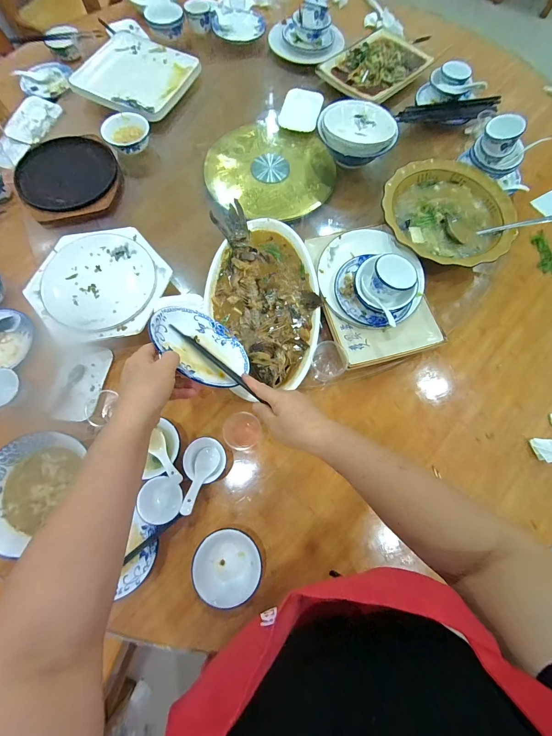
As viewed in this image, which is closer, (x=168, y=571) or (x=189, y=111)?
(x=168, y=571)

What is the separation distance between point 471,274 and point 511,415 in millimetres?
322

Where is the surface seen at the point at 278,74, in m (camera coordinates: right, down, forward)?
(0.009, -0.843, 0.875)

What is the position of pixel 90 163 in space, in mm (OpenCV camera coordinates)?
(-440, -485, 723)

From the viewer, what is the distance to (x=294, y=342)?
22.42 inches

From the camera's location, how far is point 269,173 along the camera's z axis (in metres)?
0.75

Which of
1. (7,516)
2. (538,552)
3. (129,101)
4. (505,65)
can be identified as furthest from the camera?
(505,65)

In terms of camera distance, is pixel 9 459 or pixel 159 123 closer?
pixel 9 459

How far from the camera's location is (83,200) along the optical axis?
2.277 feet

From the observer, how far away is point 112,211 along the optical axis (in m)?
0.70

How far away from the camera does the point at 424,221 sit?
0.65m

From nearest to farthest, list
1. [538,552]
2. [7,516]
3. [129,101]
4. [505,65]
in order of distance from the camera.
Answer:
[538,552], [7,516], [129,101], [505,65]

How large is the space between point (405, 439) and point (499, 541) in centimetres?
31.2

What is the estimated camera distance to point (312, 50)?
84.4 centimetres

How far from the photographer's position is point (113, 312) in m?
0.59

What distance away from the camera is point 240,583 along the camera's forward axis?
0.49m

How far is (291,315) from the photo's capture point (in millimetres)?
594

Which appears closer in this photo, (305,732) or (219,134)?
(305,732)

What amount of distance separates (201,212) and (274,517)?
70.3 centimetres

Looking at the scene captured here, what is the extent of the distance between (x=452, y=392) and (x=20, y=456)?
32.18 inches

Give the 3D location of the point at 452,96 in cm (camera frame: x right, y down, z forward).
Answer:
(43.2, -66.4, 74.5)

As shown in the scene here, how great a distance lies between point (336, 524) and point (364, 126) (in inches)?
34.69

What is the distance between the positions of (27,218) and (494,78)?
1299 millimetres
